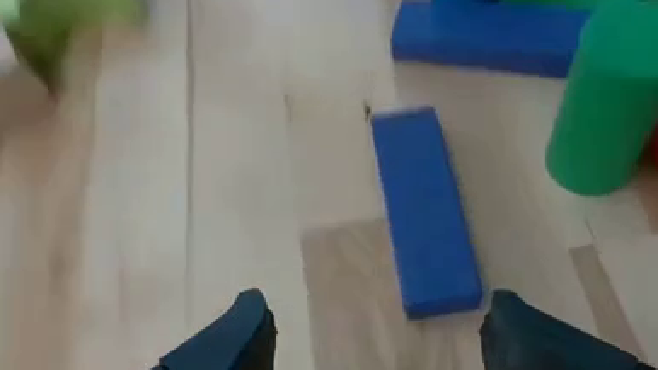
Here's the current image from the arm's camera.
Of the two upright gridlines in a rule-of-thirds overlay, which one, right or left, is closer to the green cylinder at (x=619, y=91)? Right
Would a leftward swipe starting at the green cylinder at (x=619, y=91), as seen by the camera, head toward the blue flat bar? Yes
